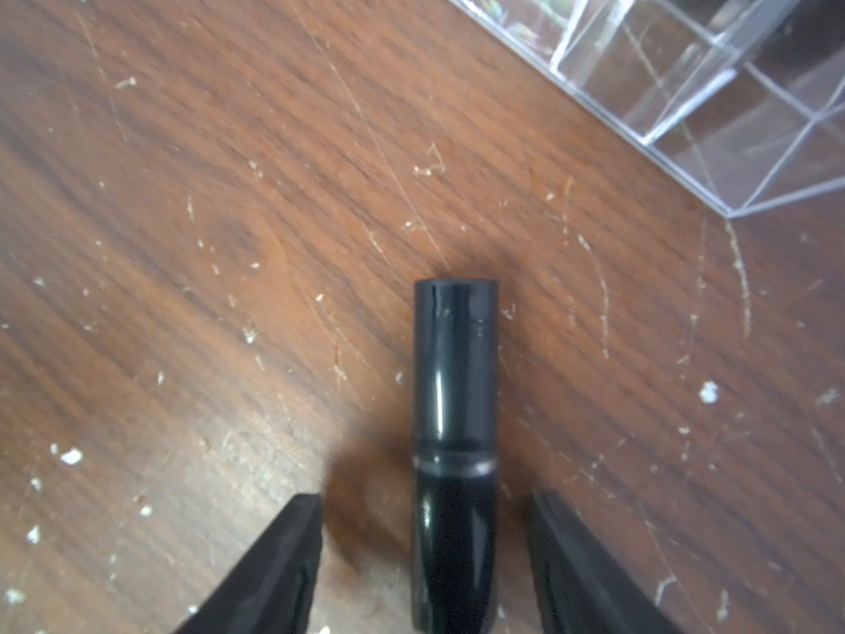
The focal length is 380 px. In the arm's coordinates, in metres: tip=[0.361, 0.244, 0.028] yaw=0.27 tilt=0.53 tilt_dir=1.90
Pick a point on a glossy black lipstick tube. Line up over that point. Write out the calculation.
Glossy black lipstick tube: at (455, 326)
Going straight down, the gripper lands at: (408, 510)
Offset right in the picture: about 0.011 m
Offset up in the picture: about 0.044 m
Picture right, in the arm's axes = (cos(yaw), sin(yaw)) = (cos(0.27), sin(0.27)) = (0.964, 0.267)
Picture up, in the arm's axes = (-sin(yaw), cos(yaw)) = (-0.267, 0.964)
Move = offset right * picture right + offset up * picture up = 0.011 * (0.964, 0.267) + 0.044 * (-0.267, 0.964) = (-0.001, 0.045) m
New position = tip + move = (0.361, 0.244) + (-0.001, 0.045) = (0.360, 0.289) m
Length of the move = sqrt((-0.001)^2 + 0.045^2) = 0.045 m
Already lined up (within 0.02 m)? 0.045 >= 0.02, so no
